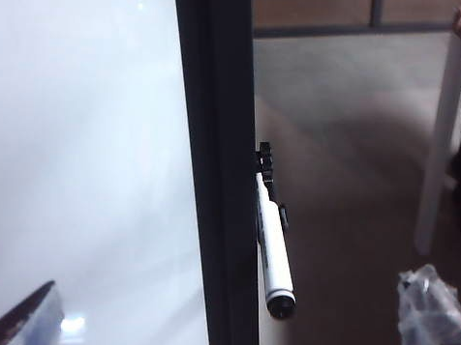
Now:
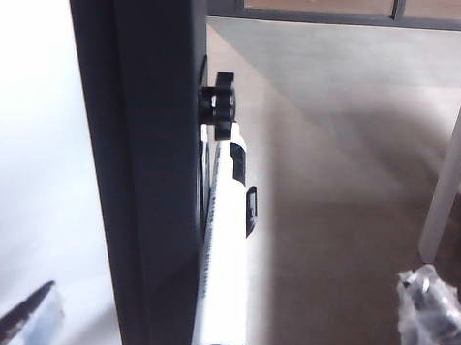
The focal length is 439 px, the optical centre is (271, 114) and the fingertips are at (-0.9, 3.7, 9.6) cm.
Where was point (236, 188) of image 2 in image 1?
[272, 206]
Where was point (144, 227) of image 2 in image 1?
[227, 234]
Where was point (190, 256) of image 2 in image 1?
[253, 250]
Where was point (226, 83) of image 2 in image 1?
[266, 150]
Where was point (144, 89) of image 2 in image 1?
[230, 161]
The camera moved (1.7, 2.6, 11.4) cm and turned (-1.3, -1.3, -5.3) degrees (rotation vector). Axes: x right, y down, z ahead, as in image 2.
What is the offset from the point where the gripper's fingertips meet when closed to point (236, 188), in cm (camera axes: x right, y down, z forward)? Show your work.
In image 1: (272, 206)
Lens distortion: small
With the camera's turn undone = (272, 206) rotated by (1.3, 1.3, 5.3) degrees = (274, 196)
Parallax in x = 274 - 236 = 38 px
Pixels from centre = 274 - 271 = 3 px
Depth = (focal length · move right - pixels from centre · move ahead) / parallax = (439 · 1.7 - 3 · 11.4) / 38 = (746.3 - 34.2) / 38 = 712.1 / 38 = 18.7 cm
Right of the camera = (x - centre x) · depth / focal length = (236 - 271) · 18.7 / 439 = -1.5 cm
Down from the camera = (y - centre y) · depth / focal length = (188 - 114) · 18.7 / 439 = 3.2 cm
From the fingertips = (right, down, depth) - fingertips = (-1.5, 3.2, 18.7) - (-0.9, 3.7, 9.6) = (-0.6, -0.5, 9.1) cm
Between the fingers? no
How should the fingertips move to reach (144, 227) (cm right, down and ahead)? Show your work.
In image 1: (227, 234)
Lens distortion: small
With the camera's turn undone = (227, 234) rotated by (1.3, 1.3, 5.3) degrees = (227, 219)
Parallax in x = 227 - 144 = 83 px
Pixels from centre = 227 - 271 = -44 px
Depth = (focal length · move right - pixels from centre · move ahead) / parallax = (439 · 1.7 - (-44) · 11.4) / 83 = (746.3 - (-501.6)) / 83 = 1247.9 / 83 = 15.0 cm
Right of the camera = (x - centre x) · depth / focal length = (144 - 271) · 15.0 / 439 = -4.3 cm
Down from the camera = (y - centre y) · depth / focal length = (227 - 114) · 15.0 / 439 = 3.9 cm
From the fingertips = (right, down, depth) - fingertips = (-4.3, 3.9, 15.0) - (-0.9, 3.7, 9.6) = (-3.4, 0.2, 5.4) cm
Between the fingers? no
